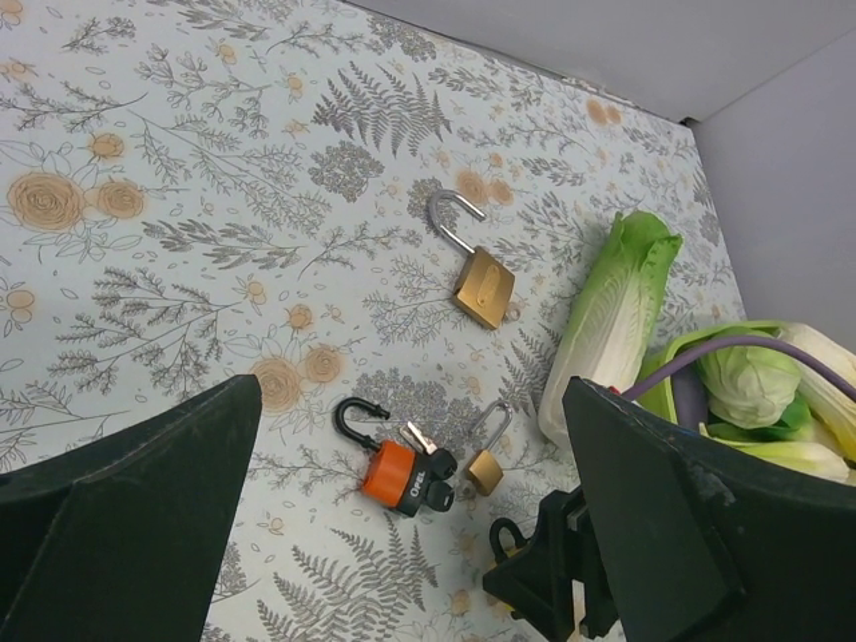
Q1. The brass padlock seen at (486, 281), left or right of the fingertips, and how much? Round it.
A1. I'd say 6 cm right.

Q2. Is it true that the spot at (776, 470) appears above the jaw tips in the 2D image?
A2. No.

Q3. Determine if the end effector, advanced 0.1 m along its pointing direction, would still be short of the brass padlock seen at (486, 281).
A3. yes

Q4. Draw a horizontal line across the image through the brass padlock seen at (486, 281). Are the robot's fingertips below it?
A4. Yes.

